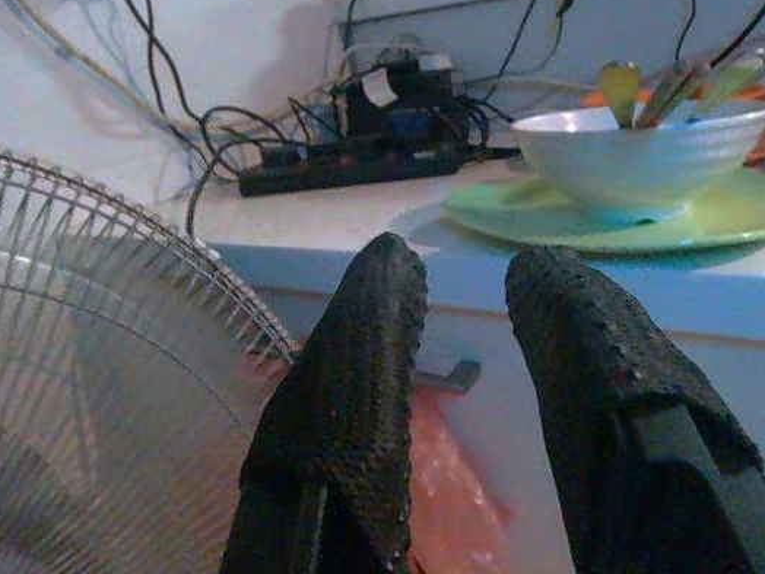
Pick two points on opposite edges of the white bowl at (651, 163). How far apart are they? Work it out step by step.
True size ≈ 12.2 cm
Endpoints: (535, 168), (743, 160)
Size in the image = sqrt((743 - 535)^2 + (168 - 160)^2) = 208 px
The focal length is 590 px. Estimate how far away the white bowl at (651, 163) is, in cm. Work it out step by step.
Depth = focal length * true size / size in the image = 590 * 12.2 / 208 = 34.6 cm
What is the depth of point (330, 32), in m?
0.958
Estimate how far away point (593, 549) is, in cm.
6.7
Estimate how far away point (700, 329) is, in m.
0.310
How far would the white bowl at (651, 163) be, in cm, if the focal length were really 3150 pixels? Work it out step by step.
Depth = focal length * true size / size in the image = 3150 * 12.2 / 208 = 184.8 cm
